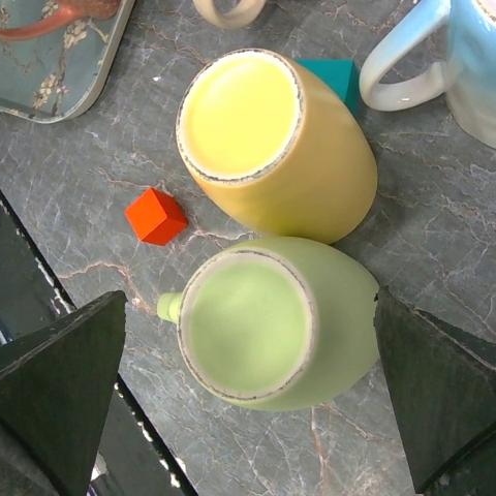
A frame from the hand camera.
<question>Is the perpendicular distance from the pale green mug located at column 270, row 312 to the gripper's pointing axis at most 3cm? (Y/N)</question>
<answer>Y</answer>
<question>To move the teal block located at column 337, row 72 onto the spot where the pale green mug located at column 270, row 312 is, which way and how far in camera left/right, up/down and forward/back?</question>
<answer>left by 4.0cm / down by 12.0cm / back by 8.4cm</answer>
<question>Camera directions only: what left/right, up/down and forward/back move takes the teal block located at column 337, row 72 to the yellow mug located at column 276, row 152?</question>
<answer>left by 3.7cm / down by 6.1cm / back by 7.7cm</answer>
